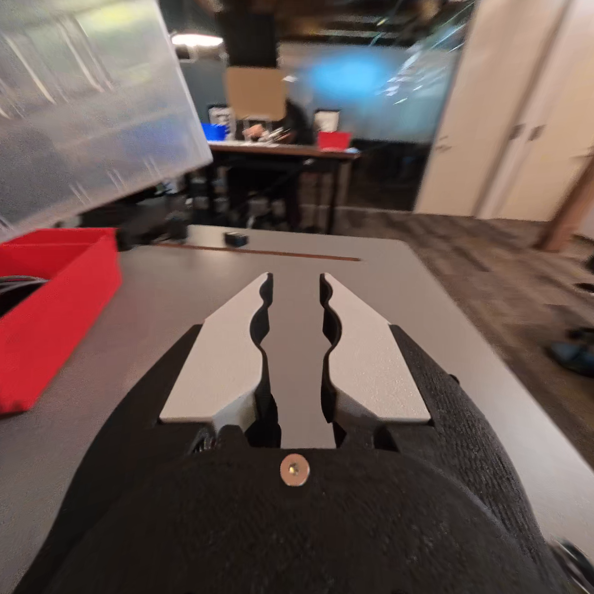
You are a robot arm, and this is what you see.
> Please compute the straight-line distance between the thin brown strip near <257, 252> and the small dark box near <236, 238>.
Options: 2.7 cm | 6.5 cm | 4.2 cm
6.5 cm
> I'd like the distance from the camera to the red bin near <61, 289>.
Options: 29.5 cm | 14.1 cm
29.5 cm
> Guess how far the surface at <296, 179> is from the lens.
Options: 320.7 cm | 214.6 cm
214.6 cm
